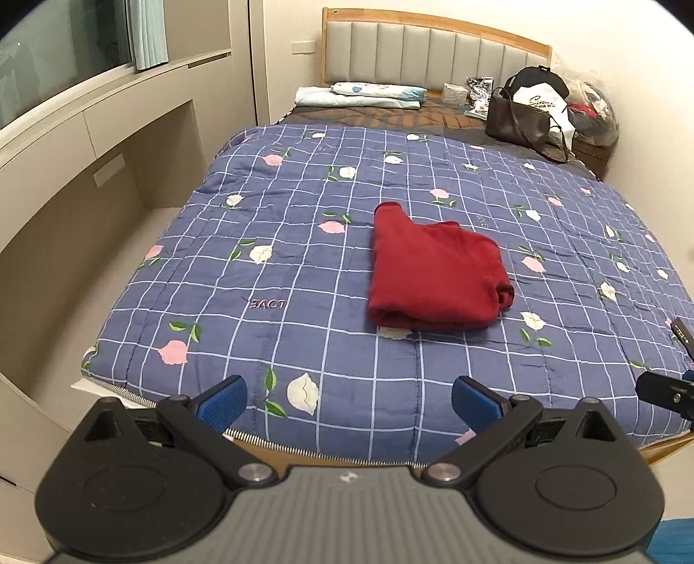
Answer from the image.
> Of the brown handbag at (518,124) and the red garment at (436,277), which lies nearer to the camera?
the red garment
> Of the padded headboard at (433,57) and pixel (156,367), which lies nearer to the camera?
pixel (156,367)
> Of pixel (565,99) and the blue checked quilt at (269,277), which lies nearer to the camera?
the blue checked quilt at (269,277)
> Of pixel (423,197) and pixel (179,161), which lies nearer to the camera?
pixel (423,197)
> Of pixel (567,371) and pixel (394,171), which lies nearer to the camera?
pixel (567,371)
> Estimate depth: pixel (579,72). Measure in cm.
143.2 centimeters
